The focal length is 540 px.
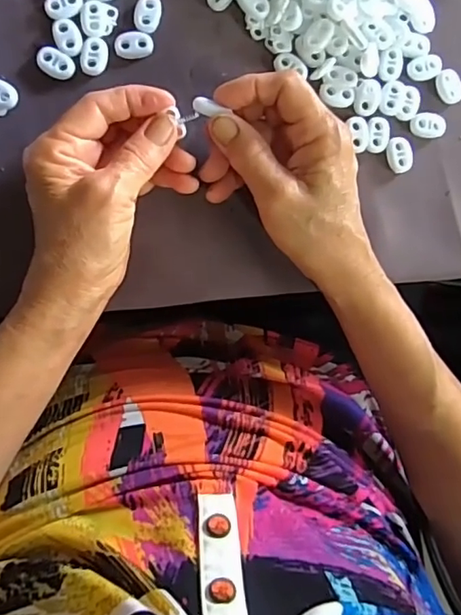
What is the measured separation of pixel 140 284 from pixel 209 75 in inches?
5.30

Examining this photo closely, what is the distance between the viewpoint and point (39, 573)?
251mm

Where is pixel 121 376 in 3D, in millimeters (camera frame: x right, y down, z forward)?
(-67, 40, 342)

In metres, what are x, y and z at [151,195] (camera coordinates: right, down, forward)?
(-0.046, -0.067, 0.309)

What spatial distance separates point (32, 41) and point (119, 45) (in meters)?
0.052

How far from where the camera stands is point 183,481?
274mm

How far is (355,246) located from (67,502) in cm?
18.9

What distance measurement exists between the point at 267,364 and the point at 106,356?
0.108 metres

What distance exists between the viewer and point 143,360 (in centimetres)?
36.0

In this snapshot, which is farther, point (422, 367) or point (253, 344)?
point (253, 344)

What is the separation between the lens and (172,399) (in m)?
0.311

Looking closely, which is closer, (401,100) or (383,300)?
(383,300)

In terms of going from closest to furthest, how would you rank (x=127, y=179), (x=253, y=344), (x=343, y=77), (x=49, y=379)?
(x=127, y=179), (x=49, y=379), (x=343, y=77), (x=253, y=344)

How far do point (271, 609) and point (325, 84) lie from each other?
273 millimetres

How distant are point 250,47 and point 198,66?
3.5cm

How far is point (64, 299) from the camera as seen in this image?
25.9 cm

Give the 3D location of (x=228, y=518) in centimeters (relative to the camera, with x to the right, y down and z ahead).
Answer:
(-0.1, 9.3, 26.0)

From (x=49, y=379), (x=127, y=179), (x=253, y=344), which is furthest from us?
(x=253, y=344)

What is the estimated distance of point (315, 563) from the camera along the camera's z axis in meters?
0.256

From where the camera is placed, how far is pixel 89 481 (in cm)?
27.9

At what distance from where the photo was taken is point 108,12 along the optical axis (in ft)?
0.982

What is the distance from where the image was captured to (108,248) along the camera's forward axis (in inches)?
10.10
